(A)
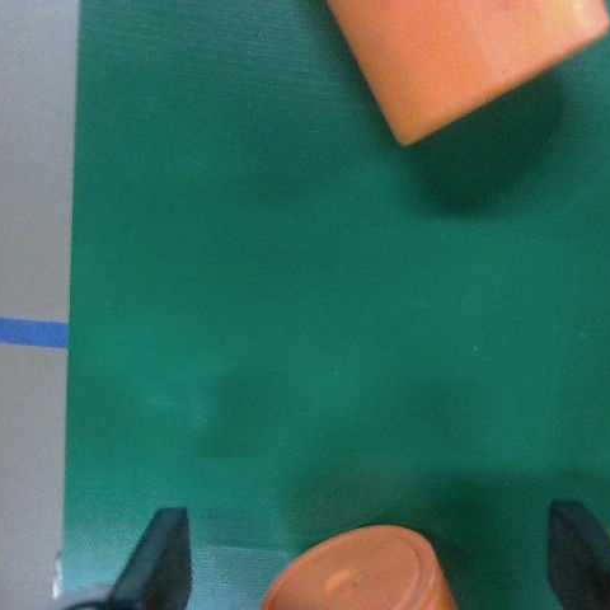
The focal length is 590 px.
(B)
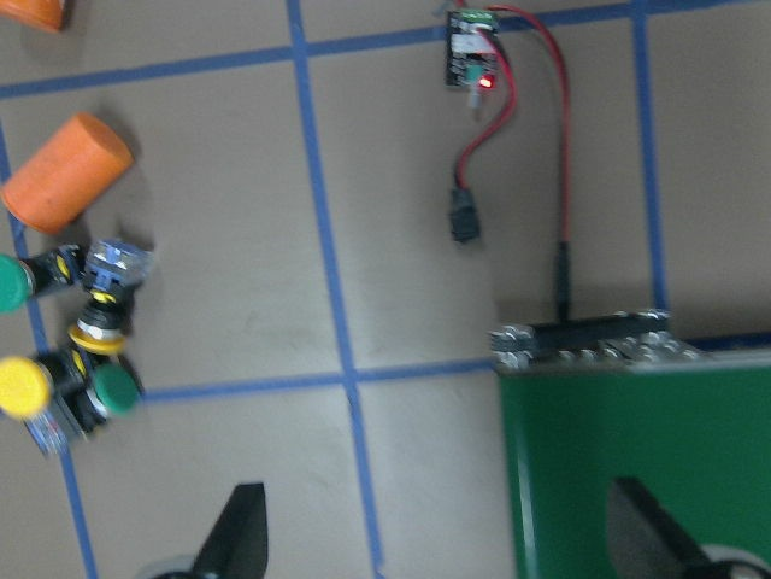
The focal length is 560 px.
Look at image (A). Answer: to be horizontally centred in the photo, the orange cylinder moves left.
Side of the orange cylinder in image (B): left.
